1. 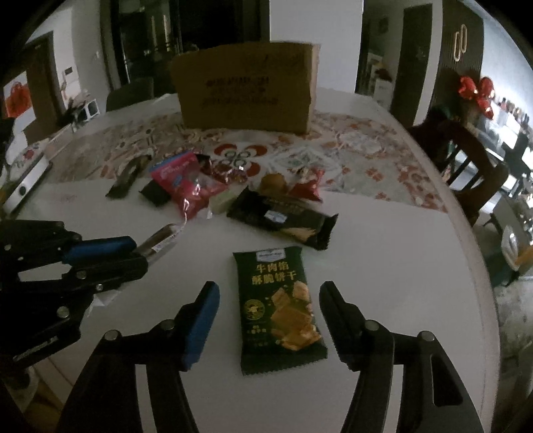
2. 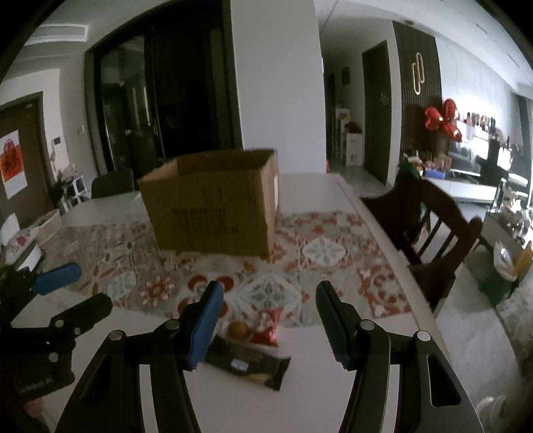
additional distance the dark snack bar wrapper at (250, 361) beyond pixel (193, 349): 11.6 centimeters.
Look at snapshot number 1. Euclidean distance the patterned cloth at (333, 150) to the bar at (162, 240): 24.8 centimeters.
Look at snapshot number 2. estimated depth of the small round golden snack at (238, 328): 21.5 centimeters.
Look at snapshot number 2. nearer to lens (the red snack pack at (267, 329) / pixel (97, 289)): The red snack pack at (267, 329).
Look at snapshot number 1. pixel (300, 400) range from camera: 9.3 centimeters.
